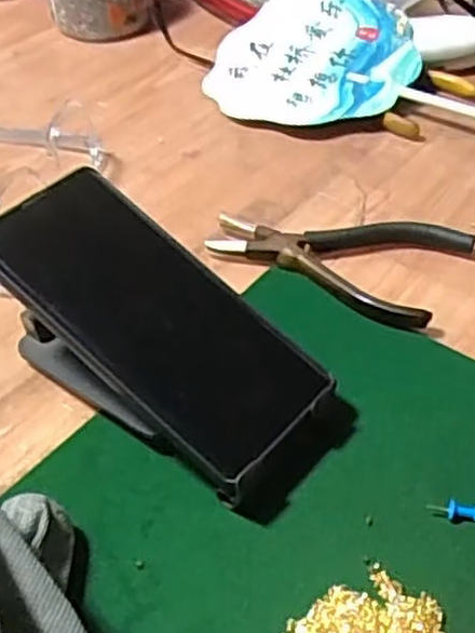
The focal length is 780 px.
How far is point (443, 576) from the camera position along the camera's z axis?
0.300 m

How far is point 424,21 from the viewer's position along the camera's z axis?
58.4 cm

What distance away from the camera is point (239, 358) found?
34.8 cm

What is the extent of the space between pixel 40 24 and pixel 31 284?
43.3cm

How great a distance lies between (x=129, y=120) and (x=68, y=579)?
0.358 meters

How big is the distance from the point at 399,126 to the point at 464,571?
327 mm

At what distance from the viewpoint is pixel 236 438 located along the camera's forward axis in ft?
1.060

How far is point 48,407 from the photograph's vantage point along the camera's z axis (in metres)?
0.379

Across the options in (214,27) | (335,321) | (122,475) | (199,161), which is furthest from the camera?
(214,27)

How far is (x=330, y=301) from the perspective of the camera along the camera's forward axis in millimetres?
418

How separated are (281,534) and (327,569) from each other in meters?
0.025

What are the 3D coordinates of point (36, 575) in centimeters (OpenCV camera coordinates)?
(-6.8, 8.8, 26.2)

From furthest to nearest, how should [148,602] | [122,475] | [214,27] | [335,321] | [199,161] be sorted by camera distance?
[214,27], [199,161], [335,321], [122,475], [148,602]

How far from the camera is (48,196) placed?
0.372 m

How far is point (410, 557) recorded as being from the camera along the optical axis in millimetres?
307

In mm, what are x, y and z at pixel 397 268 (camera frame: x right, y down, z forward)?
(91, -27, 437)

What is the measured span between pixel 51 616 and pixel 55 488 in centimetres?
9.6

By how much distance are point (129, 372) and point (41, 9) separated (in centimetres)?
49.3

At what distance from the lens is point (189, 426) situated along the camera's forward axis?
0.324m

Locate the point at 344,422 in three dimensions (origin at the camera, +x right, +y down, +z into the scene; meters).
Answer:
(0.050, 0.050, 0.358)

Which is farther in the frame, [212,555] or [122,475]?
[122,475]

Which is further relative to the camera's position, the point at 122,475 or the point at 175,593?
the point at 122,475
